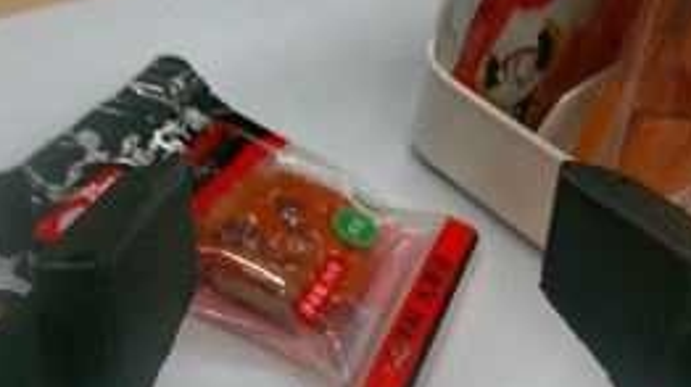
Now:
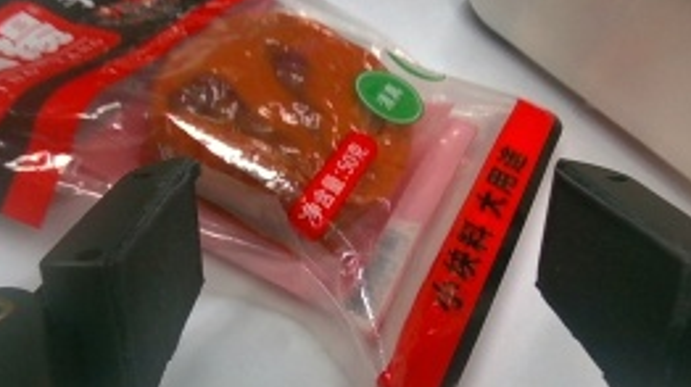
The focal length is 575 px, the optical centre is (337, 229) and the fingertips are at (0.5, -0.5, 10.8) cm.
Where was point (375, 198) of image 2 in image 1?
[347, 298]
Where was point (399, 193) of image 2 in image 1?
[363, 292]
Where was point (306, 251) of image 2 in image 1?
[305, 333]
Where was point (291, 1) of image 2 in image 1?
[288, 156]
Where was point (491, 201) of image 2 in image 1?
[426, 293]
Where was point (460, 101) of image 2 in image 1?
[407, 222]
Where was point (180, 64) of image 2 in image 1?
[218, 212]
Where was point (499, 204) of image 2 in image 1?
[431, 295]
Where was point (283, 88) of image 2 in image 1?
[286, 226]
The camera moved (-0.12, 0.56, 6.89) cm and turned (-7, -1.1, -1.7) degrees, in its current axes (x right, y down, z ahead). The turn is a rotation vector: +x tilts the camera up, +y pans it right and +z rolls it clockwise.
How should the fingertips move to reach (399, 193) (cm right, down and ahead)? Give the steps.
Same point in image 1: (363, 292)
Lens distortion: small
With the camera's turn undone = (363, 292) rotated by (7, 1.1, 1.7) degrees = (373, 222)
Parallax in y = 222 − 193 = 29 px
Pixels from centre = 222 − 229 = -7 px
Depth = (focal length × move down − pixels from centre × move ahead) ÷ parallax = (575 × 0.56 − (-7) × 6.89) ÷ 29 = (322 − (-48.23)) ÷ 29 = 370.23 ÷ 29 = 12.8 cm
Right of the camera = (x − centre x) × depth ÷ focal length = (399 − 337) × 12.8 ÷ 575 = 1.4 cm
Down from the camera = (y − centre y) × depth ÷ focal length = (193 − 229) × 12.8 ÷ 575 = -0.8 cm
Offset = (right, down, depth) − fingertips = (1.4, -0.8, 12.8) − (0.5, -0.5, 10.8) = (0.9, -0.3, 2.0) cm
Between the fingers? no
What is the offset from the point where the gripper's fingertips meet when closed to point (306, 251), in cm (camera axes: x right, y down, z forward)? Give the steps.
Same point in image 1: (305, 333)
Lens distortion: small, but the parallax is too slight for a reliable depth
Depth ≈ 11.1 cm
Right of the camera = (x − centre x) × depth ÷ focal length = (306 − 337) × 11.1 ÷ 575 = -0.6 cm
Down from the camera = (y − centre y) × depth ÷ focal length = (251 − 229) × 11.1 ÷ 575 = 0.4 cm
Offset = (right, down, depth) − fingertips = (-0.6, 0.4, 11.1) − (0.5, -0.5, 10.8) = (-1.1, 0.9, 0.3) cm
Between the fingers? yes
